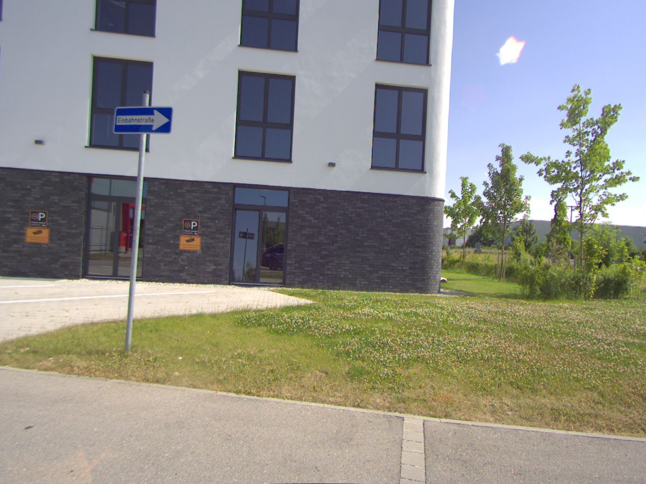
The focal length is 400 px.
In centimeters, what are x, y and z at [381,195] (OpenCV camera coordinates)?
(177, -135, 1207)

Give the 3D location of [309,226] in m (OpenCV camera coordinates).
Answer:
(-0.39, -0.46, 11.85)

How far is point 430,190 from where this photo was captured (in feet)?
40.4

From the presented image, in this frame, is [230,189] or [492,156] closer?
[230,189]

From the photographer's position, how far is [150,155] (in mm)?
11339

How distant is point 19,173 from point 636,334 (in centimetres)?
1454

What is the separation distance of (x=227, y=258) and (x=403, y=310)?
596cm

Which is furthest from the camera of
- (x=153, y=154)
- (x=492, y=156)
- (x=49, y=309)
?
(x=492, y=156)

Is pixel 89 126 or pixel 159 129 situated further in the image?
pixel 89 126

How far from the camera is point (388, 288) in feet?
39.6

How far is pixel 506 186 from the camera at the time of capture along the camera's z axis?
19612mm

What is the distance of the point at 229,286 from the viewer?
10.5m

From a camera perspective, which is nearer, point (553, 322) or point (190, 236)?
point (553, 322)

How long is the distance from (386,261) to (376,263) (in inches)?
12.0

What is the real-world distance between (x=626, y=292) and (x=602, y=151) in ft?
15.3

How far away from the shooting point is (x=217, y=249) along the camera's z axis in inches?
455

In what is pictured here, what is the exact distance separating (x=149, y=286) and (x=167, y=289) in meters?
0.61

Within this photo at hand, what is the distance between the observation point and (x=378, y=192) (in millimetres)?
12099

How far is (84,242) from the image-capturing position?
11.3m

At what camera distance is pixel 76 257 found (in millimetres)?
11171

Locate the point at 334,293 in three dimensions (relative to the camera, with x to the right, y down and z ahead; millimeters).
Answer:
(274, 1242, 9915)

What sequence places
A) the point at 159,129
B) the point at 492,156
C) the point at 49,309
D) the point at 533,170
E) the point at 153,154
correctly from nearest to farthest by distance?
1. the point at 159,129
2. the point at 49,309
3. the point at 153,154
4. the point at 533,170
5. the point at 492,156

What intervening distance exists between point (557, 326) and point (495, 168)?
50.8ft
